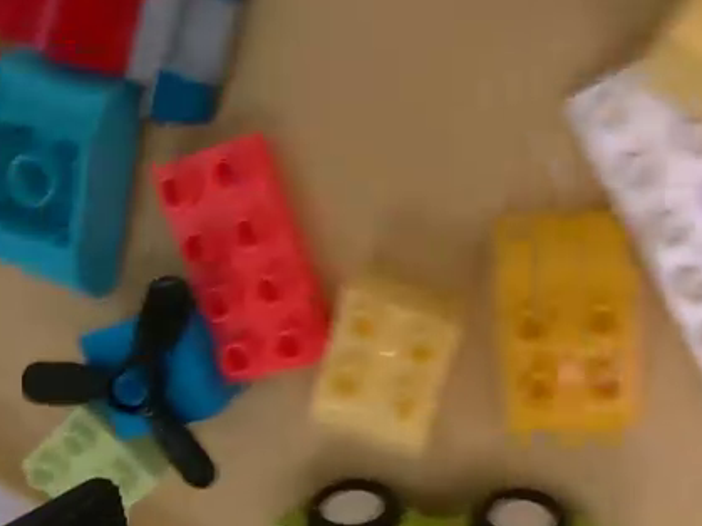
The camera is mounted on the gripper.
- the pale yellow block at (387, 362) distance from viewpoint: 17cm.
- the yellow-orange block at (568, 324) width, estimated: 3cm.
- distance from camera to the yellow-orange block at (568, 324): 16cm.
- distance the yellow-orange block at (568, 324) to the pale yellow block at (387, 362): 5cm.
- est. length of the yellow-orange block at (568, 324): 6cm.
